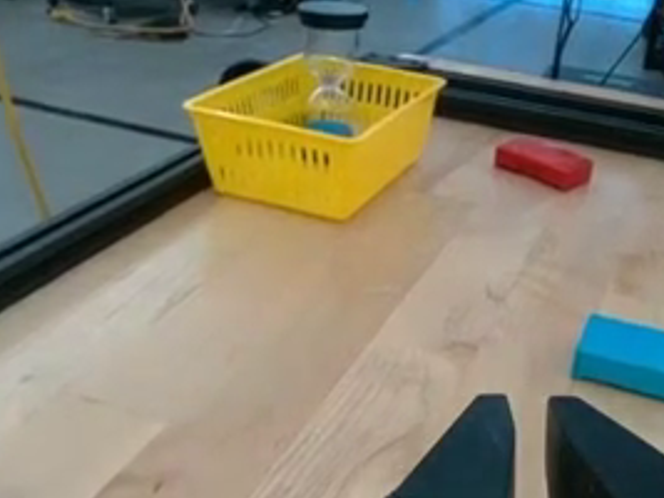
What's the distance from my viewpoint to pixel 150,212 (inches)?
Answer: 18.7 in
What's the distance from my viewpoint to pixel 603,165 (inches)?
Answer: 22.8 in
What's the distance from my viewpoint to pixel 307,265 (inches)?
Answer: 17.0 in
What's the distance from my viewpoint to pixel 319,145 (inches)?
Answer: 17.9 in
